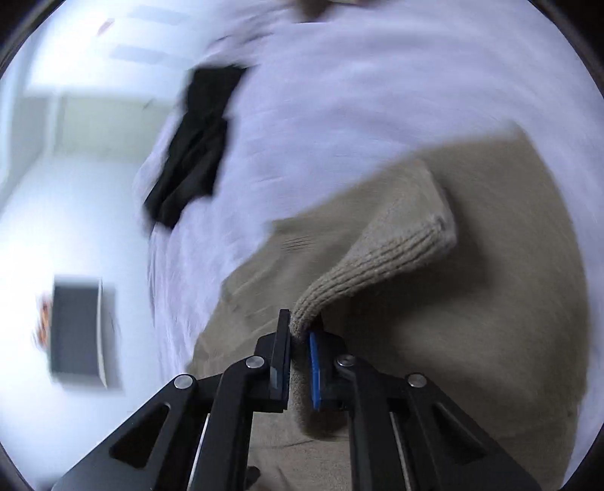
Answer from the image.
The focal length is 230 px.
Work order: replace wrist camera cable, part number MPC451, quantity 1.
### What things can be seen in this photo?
A gripper, a knitted garment, a dark cloth, pale bedding and a dark rectangle on the wall.

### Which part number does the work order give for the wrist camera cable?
The work order gives part number MPC451.

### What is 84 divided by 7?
It is 12.

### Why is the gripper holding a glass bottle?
It isn't holding a bottle; the gripper has a piece of knitted fabric between its jaws.

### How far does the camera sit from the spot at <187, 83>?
Maybe 43 cm.

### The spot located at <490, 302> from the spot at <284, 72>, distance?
36 cm

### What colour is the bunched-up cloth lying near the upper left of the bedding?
The bunched-up cloth there is black.

